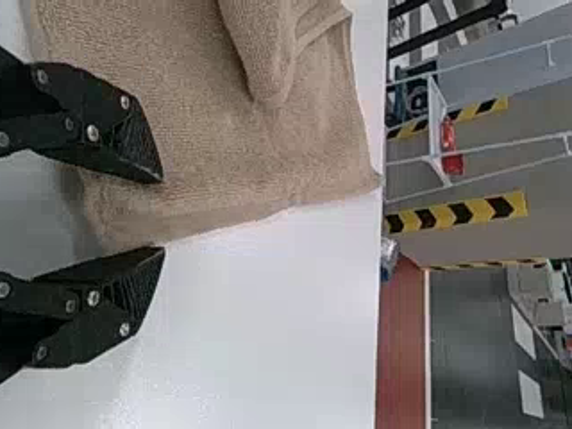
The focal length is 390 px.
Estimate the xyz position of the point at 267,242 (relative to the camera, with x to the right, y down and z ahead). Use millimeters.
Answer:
(-14, 20, 288)

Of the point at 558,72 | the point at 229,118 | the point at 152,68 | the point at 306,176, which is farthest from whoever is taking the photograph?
the point at 558,72

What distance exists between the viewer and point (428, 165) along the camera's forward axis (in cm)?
222.8

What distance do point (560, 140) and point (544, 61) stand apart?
18.87 inches

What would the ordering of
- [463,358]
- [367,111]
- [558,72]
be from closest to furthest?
[367,111], [558,72], [463,358]

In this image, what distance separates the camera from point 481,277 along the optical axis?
177.06 inches

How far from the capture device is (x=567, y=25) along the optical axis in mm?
2047

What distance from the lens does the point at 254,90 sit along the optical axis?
26.9 centimetres

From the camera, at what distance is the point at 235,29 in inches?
9.79

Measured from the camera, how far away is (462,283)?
372.1cm

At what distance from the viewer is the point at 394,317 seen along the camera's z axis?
234.0 centimetres

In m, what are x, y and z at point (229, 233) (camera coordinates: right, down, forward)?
(-0.038, 0.013, 0.262)

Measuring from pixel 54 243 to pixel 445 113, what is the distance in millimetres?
2318

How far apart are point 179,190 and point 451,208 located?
2061mm

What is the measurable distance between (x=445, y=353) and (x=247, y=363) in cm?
321.4

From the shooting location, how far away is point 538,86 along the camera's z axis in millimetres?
2031

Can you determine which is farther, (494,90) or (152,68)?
(494,90)

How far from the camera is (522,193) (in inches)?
72.66

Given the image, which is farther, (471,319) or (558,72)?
(471,319)

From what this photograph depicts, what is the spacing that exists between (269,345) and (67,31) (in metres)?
0.218

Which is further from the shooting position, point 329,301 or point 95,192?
point 329,301

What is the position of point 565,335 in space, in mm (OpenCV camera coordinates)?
(7904, 3411, 10650)

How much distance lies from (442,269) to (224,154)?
9.156 ft
